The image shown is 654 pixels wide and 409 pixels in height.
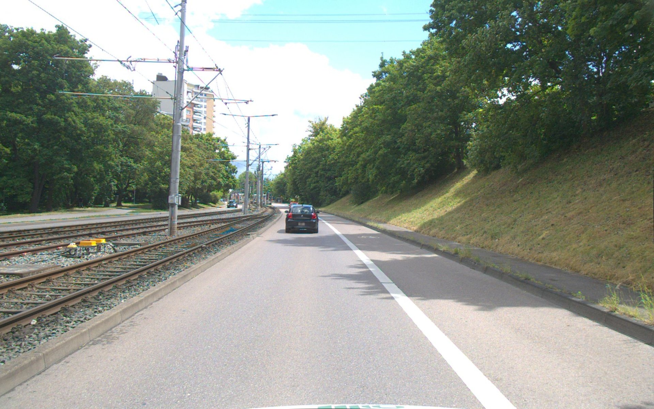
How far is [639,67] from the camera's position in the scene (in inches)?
628

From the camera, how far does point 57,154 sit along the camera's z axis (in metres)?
52.7

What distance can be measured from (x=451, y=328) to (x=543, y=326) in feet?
4.08

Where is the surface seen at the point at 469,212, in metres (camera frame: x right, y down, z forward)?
(6.27, 0.49, 25.10)

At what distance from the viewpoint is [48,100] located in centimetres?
5136

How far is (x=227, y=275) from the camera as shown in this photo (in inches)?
458

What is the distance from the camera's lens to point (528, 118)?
24.2 metres

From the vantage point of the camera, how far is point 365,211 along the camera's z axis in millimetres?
58280

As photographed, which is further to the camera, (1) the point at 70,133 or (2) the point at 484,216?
(1) the point at 70,133

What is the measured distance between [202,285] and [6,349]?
15.5ft

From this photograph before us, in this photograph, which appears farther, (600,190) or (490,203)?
(490,203)

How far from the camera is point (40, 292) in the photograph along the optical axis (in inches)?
374

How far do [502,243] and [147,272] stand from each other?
10.1 meters

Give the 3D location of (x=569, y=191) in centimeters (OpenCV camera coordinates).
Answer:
(787, -31, 1824)

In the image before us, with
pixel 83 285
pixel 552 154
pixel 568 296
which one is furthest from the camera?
pixel 552 154

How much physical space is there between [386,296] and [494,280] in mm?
2939

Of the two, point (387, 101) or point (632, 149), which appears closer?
point (632, 149)

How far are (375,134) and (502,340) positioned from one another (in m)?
48.6

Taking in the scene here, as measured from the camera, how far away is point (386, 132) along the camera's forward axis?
54.6 meters

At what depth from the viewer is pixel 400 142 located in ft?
164

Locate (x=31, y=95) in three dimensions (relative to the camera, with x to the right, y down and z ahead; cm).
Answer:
(-2836, -947, 5187)

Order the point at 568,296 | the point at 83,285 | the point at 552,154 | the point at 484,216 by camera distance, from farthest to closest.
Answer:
the point at 552,154 > the point at 484,216 > the point at 83,285 > the point at 568,296

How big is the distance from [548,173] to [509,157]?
4249mm
